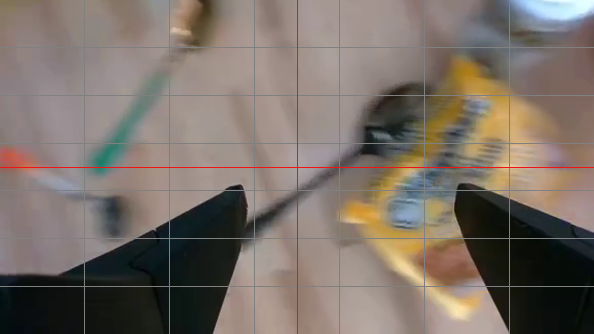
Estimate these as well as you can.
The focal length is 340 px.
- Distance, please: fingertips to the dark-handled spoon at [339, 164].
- 15.5 centimeters
